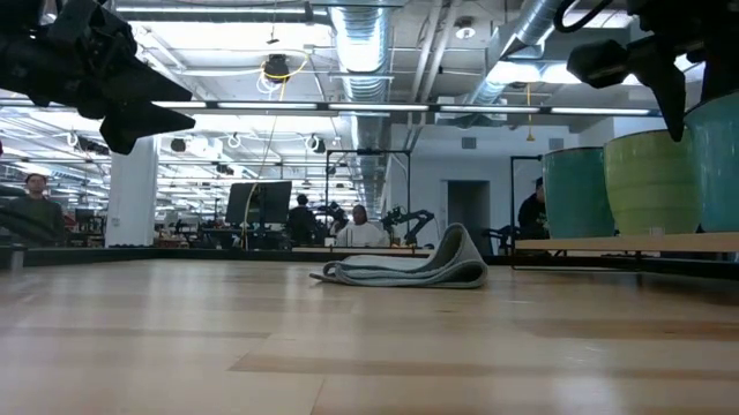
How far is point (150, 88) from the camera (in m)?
0.370
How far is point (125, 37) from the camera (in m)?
0.417
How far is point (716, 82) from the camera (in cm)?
28.9
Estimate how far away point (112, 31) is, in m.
0.395
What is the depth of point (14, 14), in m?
0.363
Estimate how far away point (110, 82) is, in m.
0.349
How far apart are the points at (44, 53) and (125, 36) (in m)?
0.083
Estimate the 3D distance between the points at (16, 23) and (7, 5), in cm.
1.9
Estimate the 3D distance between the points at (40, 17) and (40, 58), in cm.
6.6
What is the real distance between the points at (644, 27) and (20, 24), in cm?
58.2
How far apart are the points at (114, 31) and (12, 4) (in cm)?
8.0
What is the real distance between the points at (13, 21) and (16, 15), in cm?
0.7
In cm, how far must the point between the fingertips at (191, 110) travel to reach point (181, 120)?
2.5
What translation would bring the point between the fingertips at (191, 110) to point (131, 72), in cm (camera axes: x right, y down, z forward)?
-3.7, -2.6, -4.5
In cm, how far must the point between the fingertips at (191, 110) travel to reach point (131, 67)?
6.6
